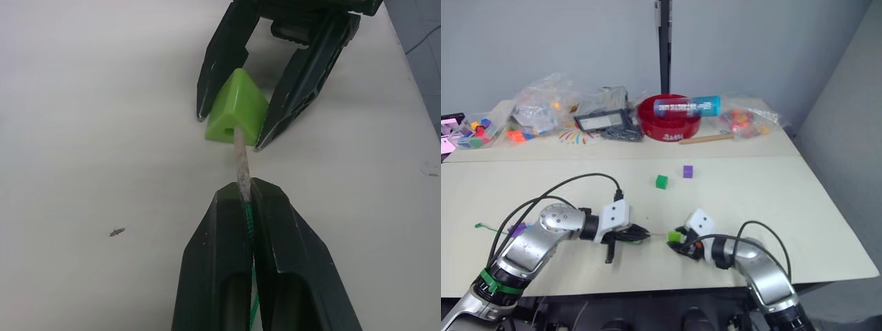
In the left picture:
How far from the camera would you say pixel column 338, row 280 is?
A: 2.3 inches B: 4.2 inches
A: 2.3 inches
How far from the camera would you say pixel column 223, row 105 is?
A: 2.5 inches B: 5.5 inches C: 1.2 inches
B: 5.5 inches
How far from the camera would you say pixel column 216, row 77 is?
A: 9.4 inches B: 6.0 inches
B: 6.0 inches
How far from the camera would you say pixel column 326, row 262 is?
A: 7.7 inches B: 4.3 inches C: 2.4 inches D: 13.7 inches
C: 2.4 inches
How far from the camera would you say pixel column 308, row 100 is?
A: 5.2 inches B: 2.5 inches C: 11.0 inches
A: 5.2 inches
How far from the camera would you say pixel column 135, row 236 is?
A: 3.3 inches B: 5.1 inches
B: 5.1 inches
Pixel column 244, row 75 — depth?
A: 3.0 inches B: 5.6 inches C: 10.6 inches D: 1.6 inches
B: 5.6 inches
What's the straight distance from pixel column 135, row 236 over to pixel column 223, row 105?
A: 3.1 inches B: 1.9 inches
A: 3.1 inches
